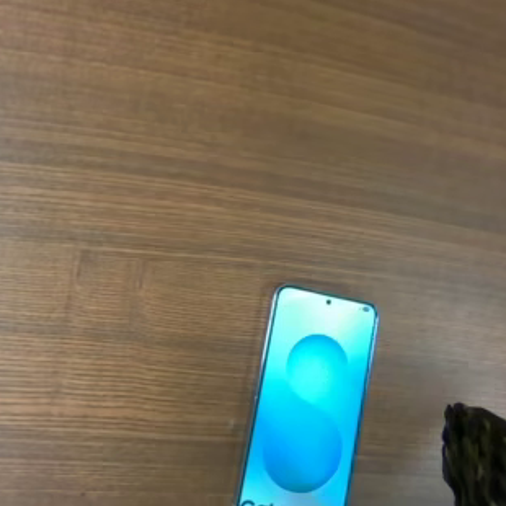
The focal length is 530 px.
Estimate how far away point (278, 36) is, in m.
0.350
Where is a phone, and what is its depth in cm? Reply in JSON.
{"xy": [317, 355], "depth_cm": 32.6}
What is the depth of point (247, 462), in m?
0.312
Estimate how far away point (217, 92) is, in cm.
33.7
